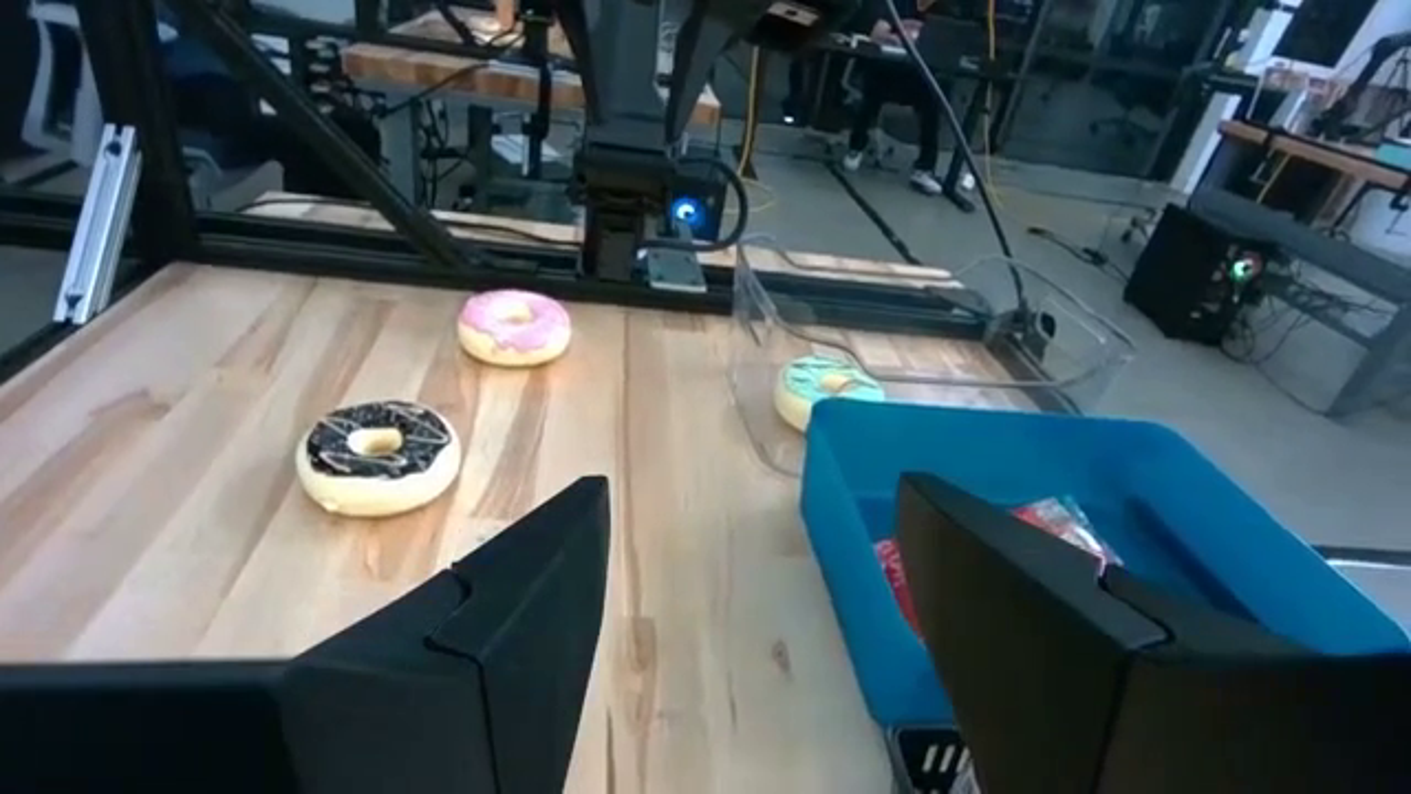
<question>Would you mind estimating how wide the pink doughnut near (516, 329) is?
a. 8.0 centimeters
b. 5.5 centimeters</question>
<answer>a.</answer>
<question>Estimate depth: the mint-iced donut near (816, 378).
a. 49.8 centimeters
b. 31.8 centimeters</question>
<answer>a.</answer>
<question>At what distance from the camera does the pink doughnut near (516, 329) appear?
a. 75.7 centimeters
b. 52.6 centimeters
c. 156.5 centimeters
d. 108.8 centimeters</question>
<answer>b.</answer>
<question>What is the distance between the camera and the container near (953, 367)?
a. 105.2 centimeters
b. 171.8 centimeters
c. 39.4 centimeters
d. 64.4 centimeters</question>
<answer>d.</answer>
